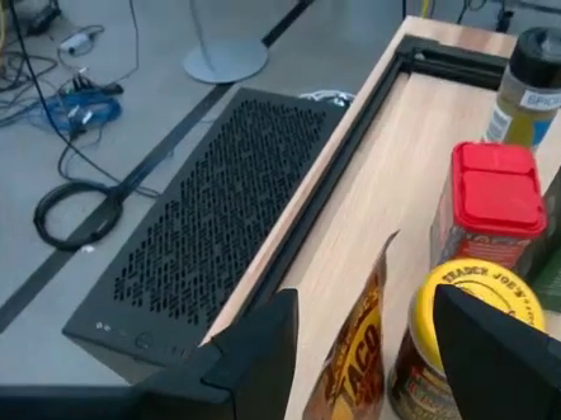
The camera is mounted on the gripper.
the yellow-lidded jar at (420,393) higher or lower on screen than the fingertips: lower
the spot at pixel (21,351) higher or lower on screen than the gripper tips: lower
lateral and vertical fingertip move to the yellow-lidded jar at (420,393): right 0.029 m / down 0.079 m
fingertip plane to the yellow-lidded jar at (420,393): 0.055 m
